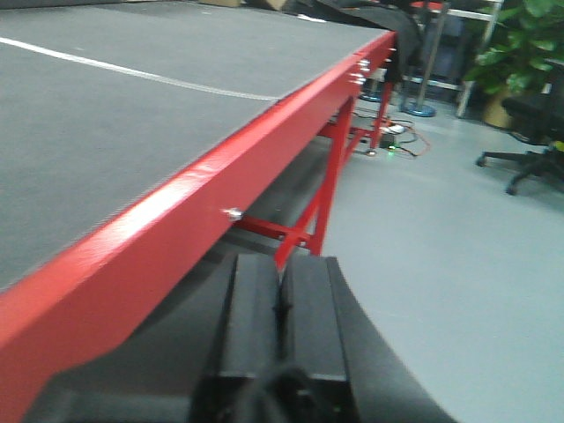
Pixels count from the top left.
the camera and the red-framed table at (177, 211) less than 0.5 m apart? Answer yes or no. Yes
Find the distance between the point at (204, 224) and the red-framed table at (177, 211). Approximately 0.066 m
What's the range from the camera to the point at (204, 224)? Approximately 0.429 m
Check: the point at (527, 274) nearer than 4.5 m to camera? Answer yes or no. Yes
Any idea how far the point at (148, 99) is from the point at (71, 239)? Approximately 0.367 m
